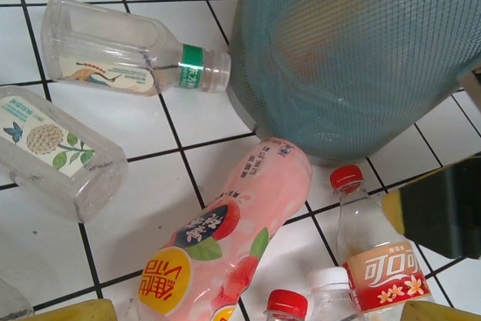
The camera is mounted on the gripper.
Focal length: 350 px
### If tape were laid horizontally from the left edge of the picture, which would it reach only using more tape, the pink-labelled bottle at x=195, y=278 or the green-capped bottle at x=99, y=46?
The pink-labelled bottle

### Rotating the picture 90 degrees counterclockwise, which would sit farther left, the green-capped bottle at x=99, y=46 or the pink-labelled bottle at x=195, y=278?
The green-capped bottle

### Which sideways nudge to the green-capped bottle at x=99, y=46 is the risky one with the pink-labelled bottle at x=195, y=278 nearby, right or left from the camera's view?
Right

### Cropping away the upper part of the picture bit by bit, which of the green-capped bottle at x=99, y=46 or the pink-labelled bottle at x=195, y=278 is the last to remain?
The pink-labelled bottle

